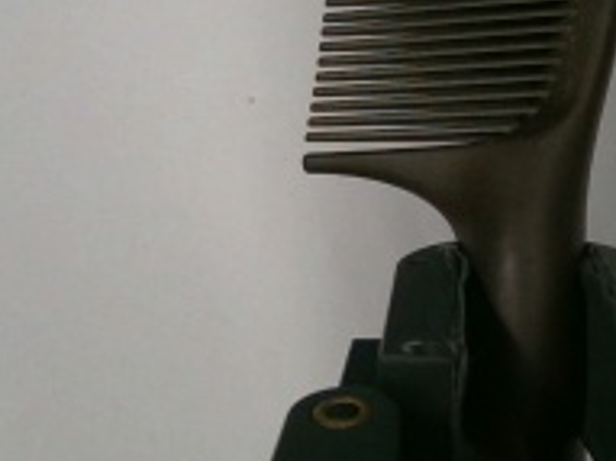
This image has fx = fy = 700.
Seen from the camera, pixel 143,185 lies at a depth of 17.6 cm.
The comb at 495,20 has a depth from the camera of 9.4 cm.
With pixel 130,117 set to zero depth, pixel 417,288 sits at -9.5 cm.
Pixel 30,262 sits 17.6 cm from the camera.
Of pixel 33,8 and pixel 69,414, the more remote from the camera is pixel 33,8.
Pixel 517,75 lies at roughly 9.2 cm from the camera.
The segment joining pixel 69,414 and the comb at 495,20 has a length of 12.4 cm.
